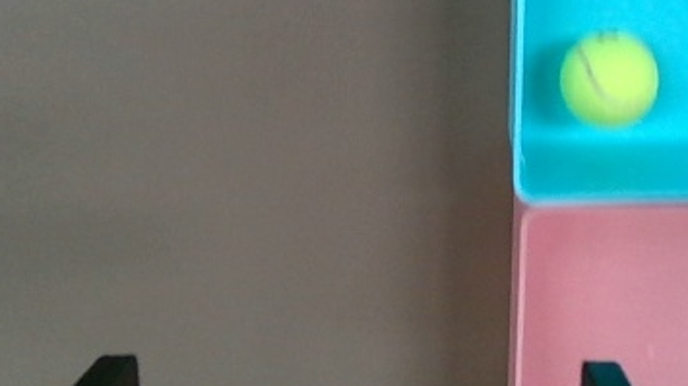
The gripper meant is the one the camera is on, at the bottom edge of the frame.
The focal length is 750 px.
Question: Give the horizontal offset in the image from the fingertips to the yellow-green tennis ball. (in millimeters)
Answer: 141 right

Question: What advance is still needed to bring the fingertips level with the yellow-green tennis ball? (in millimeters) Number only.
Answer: 328

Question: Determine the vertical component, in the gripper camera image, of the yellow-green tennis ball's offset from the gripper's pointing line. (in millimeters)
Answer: 37 up

